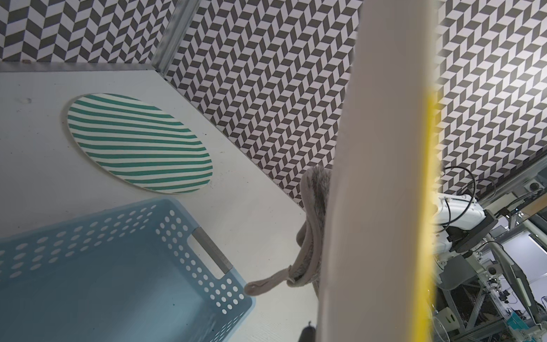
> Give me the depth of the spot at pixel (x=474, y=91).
59.0cm.
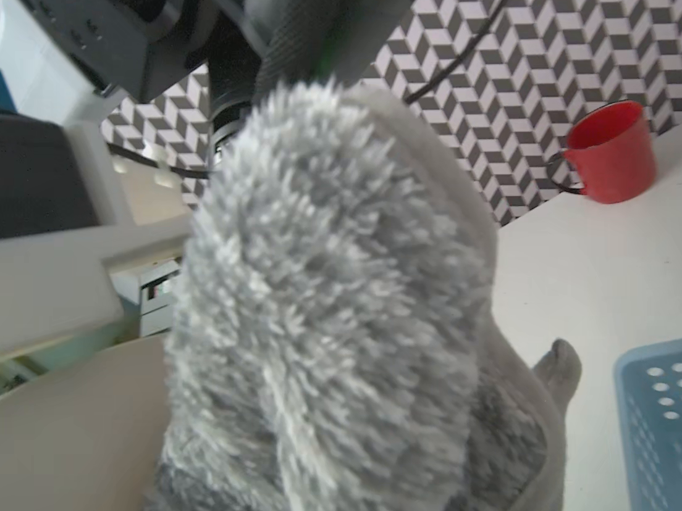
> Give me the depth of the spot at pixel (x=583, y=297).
45.7cm.
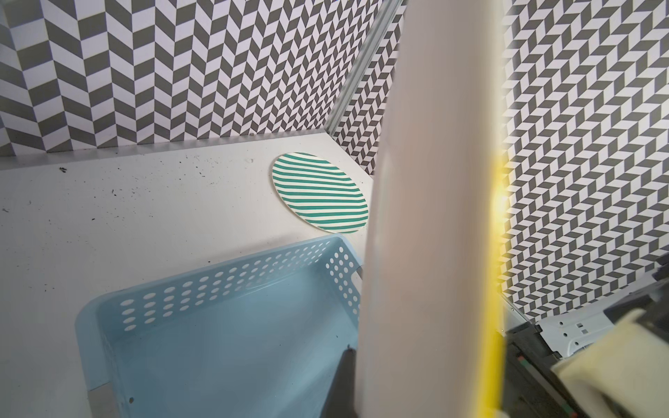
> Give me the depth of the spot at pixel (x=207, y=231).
37.5cm.
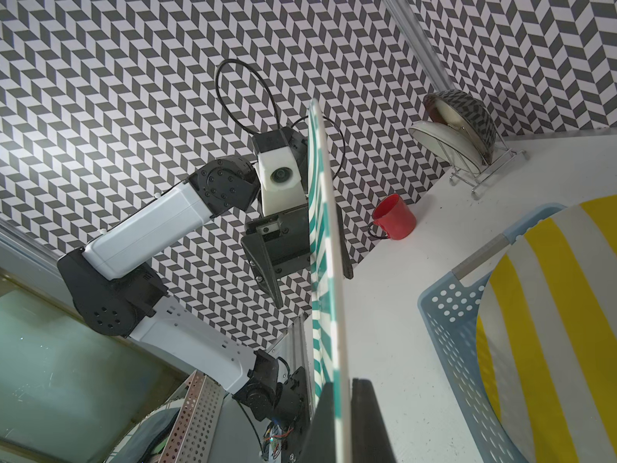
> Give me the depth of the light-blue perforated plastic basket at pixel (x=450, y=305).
36.5cm.
